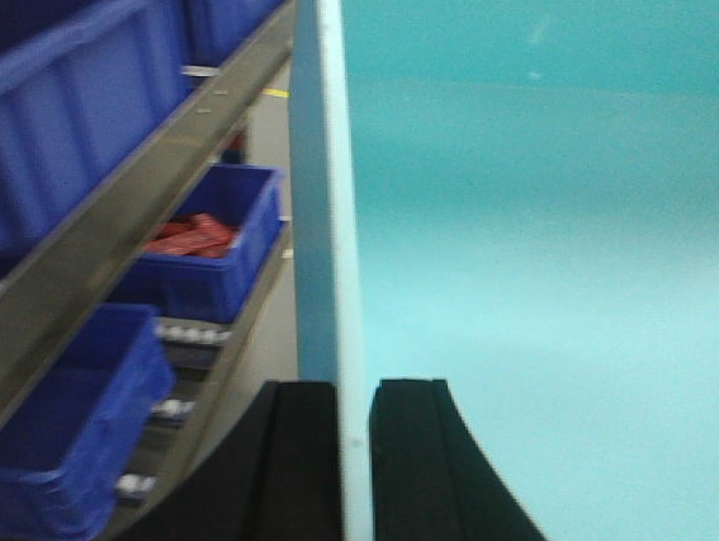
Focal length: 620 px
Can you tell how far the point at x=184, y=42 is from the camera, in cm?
77.2 cm.
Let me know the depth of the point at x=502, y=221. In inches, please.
9.3 in.
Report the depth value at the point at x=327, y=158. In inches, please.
6.1 in.
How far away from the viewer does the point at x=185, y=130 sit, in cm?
71.4 cm.
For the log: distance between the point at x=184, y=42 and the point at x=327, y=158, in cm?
70.3 cm.
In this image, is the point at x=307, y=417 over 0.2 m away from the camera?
No.
